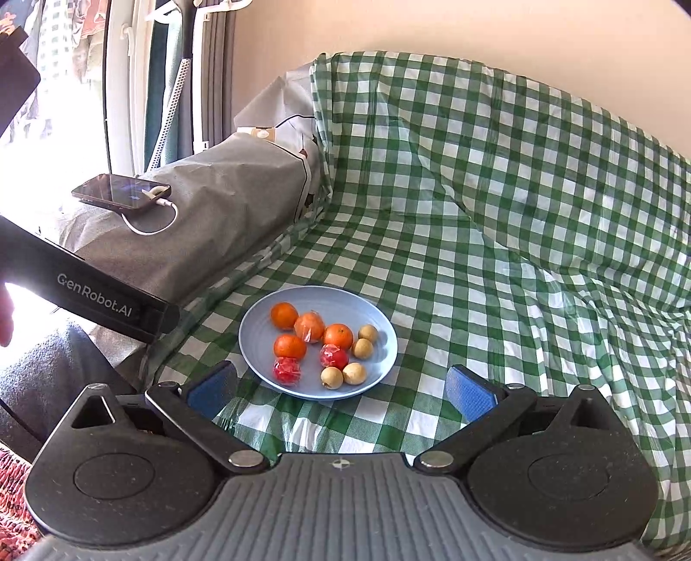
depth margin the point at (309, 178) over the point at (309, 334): 266 mm
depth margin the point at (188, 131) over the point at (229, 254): 341 mm
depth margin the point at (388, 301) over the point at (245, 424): 202 mm
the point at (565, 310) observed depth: 517 mm
